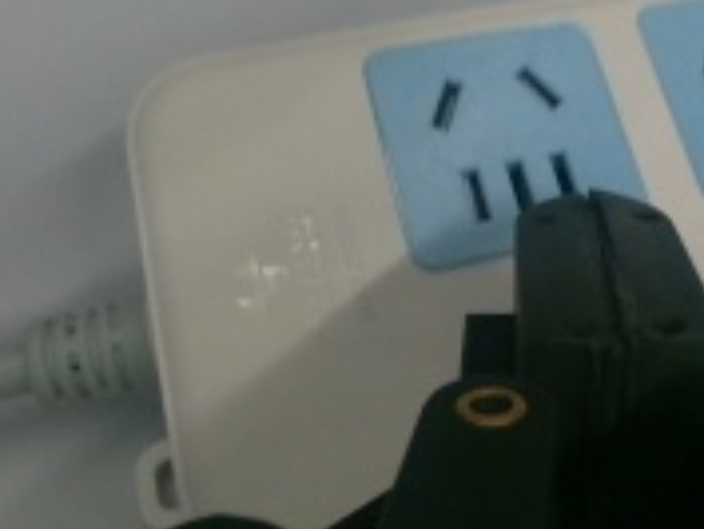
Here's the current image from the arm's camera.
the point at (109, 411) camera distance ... 5.5 in
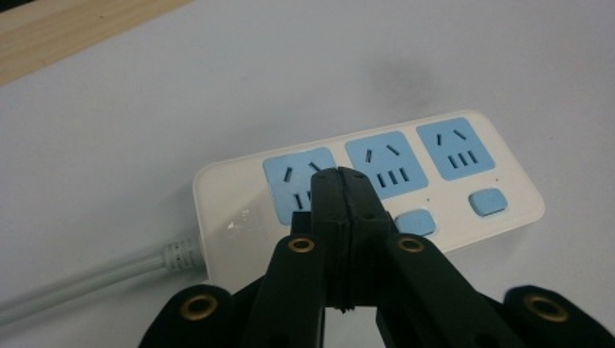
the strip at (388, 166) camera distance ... 6.1 in
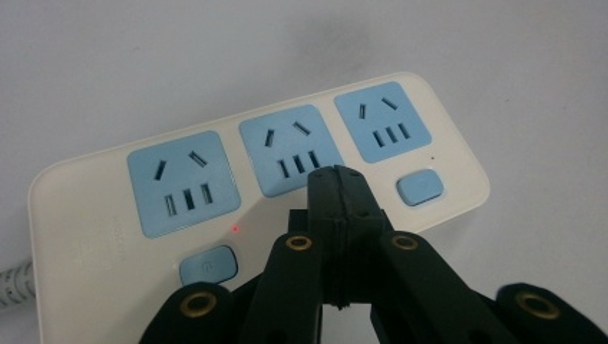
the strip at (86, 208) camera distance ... 4.1 in
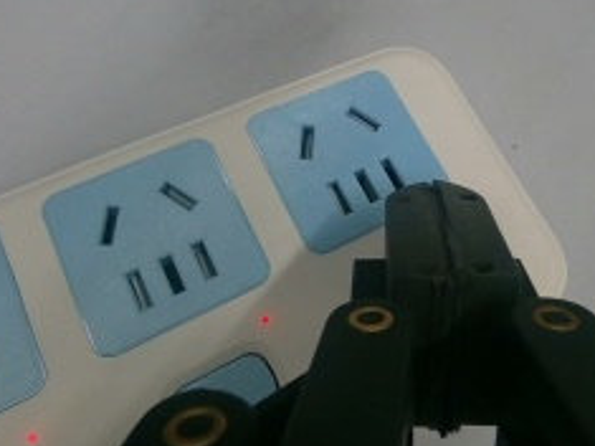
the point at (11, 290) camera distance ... 4.2 in
